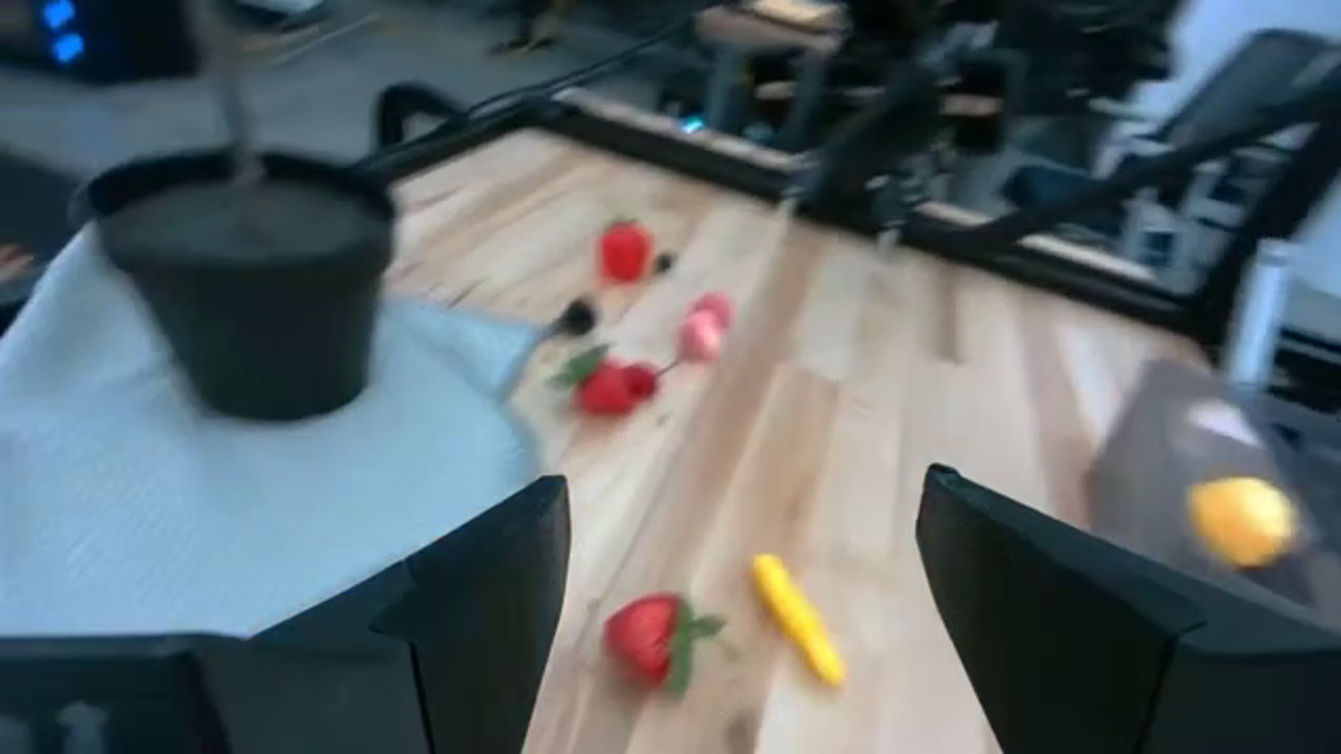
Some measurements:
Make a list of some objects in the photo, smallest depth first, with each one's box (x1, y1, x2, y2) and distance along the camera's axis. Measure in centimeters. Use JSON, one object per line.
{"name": "red strawberry", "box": [603, 593, 725, 697], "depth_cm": 25.0}
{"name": "light blue cloth", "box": [0, 228, 545, 637], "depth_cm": 26.8}
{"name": "black pot", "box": [86, 151, 394, 421], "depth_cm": 27.2}
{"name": "yellow plastic stick", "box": [752, 555, 847, 687], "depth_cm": 29.4}
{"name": "yellow ball", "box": [1190, 478, 1299, 568], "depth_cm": 35.6}
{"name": "red strawberry", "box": [574, 362, 639, 415], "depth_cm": 37.3}
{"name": "red strawberry", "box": [622, 362, 658, 400], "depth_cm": 39.9}
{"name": "gray box", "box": [1085, 362, 1341, 633], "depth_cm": 41.4}
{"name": "pink toy fruit", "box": [679, 312, 723, 362], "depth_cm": 44.1}
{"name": "red strawberry", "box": [599, 220, 652, 281], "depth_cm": 50.8}

